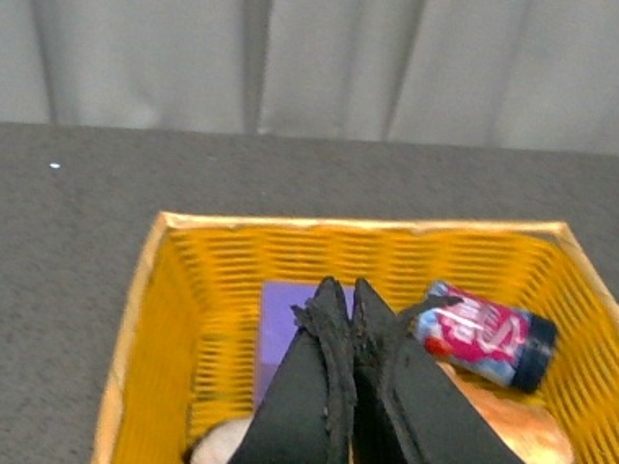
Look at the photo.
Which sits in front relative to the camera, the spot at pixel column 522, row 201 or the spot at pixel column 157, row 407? The spot at pixel column 157, row 407
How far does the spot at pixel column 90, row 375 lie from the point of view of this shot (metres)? Approx. 0.403 m
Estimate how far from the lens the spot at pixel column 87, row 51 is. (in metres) Approx. 0.560 m
